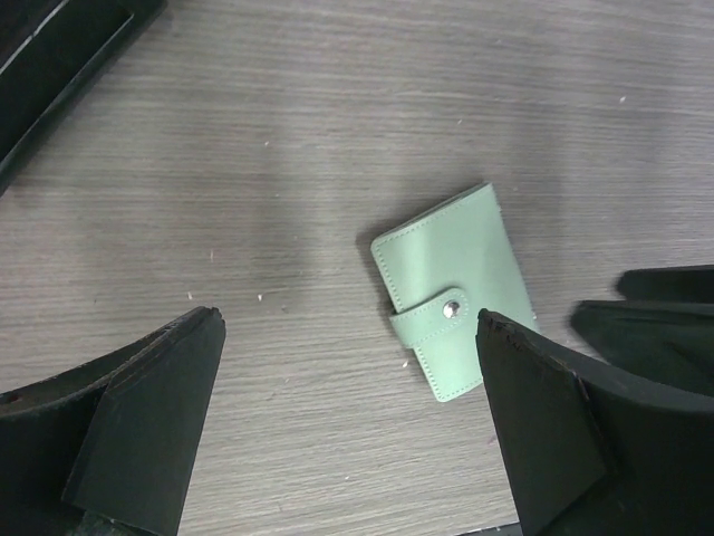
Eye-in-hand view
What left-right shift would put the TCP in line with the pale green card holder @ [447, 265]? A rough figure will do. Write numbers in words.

Right by five centimetres

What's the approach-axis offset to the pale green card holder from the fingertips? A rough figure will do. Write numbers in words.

Eight centimetres

